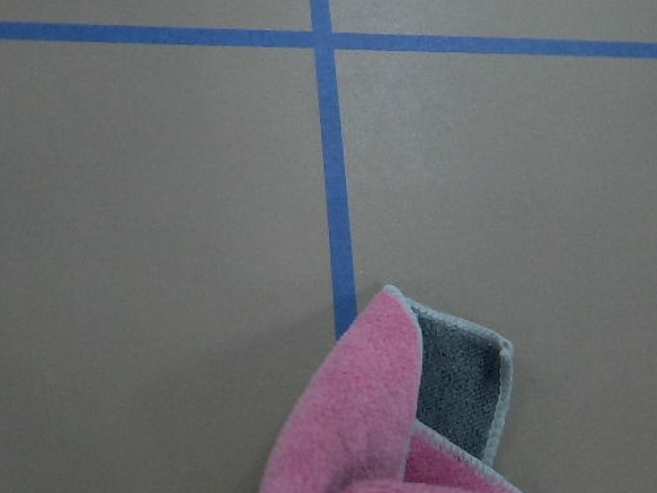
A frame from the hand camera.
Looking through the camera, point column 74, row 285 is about 0.24 m away.
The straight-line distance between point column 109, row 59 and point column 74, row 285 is 0.11 m.
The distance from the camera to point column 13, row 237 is 0.25 m.
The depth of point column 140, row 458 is 0.23 m.
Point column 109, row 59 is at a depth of 0.28 m.
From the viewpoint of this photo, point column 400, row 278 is 0.27 m away.
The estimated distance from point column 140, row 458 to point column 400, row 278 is 0.13 m.
